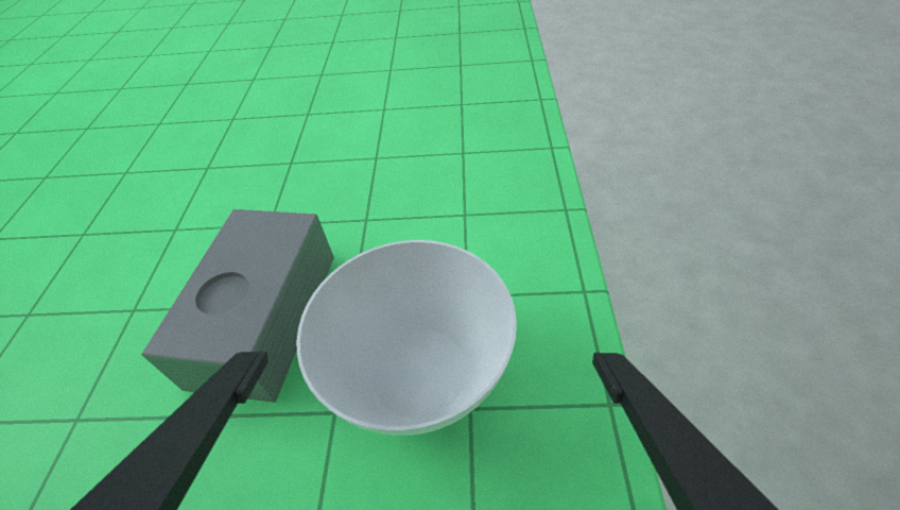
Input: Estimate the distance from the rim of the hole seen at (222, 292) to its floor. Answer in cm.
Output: 0.3
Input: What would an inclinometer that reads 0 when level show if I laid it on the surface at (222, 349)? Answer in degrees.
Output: 0
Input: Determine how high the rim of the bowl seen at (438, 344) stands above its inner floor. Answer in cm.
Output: 4.1
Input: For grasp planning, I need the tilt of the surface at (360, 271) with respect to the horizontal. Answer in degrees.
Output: 75
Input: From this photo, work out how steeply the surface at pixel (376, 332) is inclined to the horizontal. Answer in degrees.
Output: 56
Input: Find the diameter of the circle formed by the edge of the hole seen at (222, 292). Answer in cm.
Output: 2.3
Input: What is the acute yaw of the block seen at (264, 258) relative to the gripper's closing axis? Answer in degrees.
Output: 80
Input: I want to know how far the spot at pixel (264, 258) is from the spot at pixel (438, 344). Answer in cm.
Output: 9.1
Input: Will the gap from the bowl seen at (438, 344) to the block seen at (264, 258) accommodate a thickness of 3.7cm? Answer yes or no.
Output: no
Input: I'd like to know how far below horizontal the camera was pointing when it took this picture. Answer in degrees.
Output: 49
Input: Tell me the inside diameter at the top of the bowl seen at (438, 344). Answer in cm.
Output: 8.1
